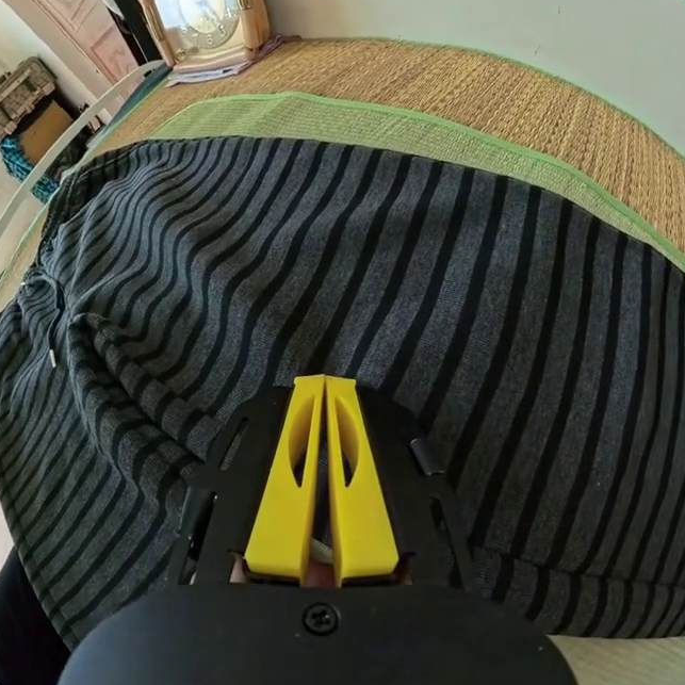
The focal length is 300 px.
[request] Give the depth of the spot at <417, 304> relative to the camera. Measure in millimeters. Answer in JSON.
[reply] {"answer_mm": 183}
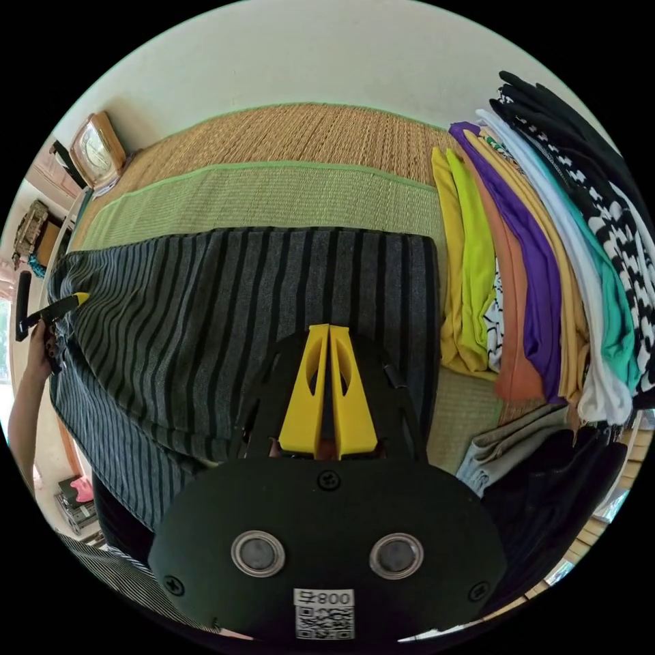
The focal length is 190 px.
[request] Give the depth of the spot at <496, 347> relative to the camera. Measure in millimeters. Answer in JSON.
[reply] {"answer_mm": 129}
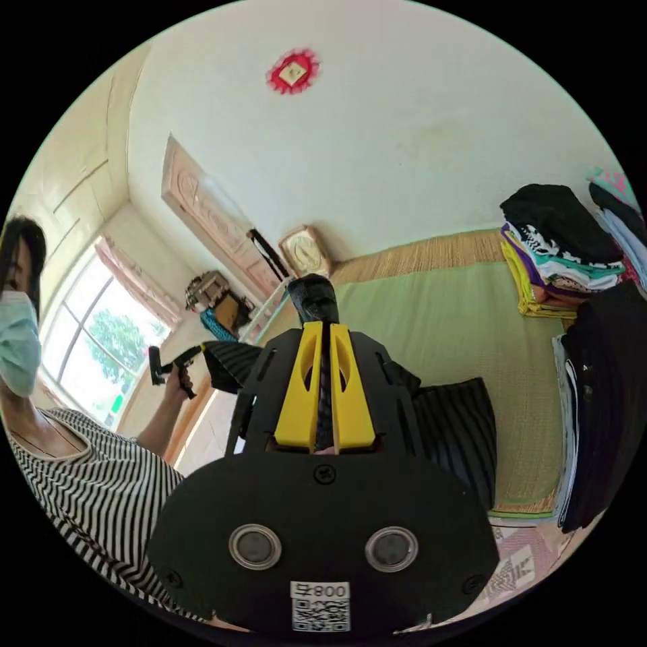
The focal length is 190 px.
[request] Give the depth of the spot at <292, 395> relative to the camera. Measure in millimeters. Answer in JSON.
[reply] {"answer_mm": 73}
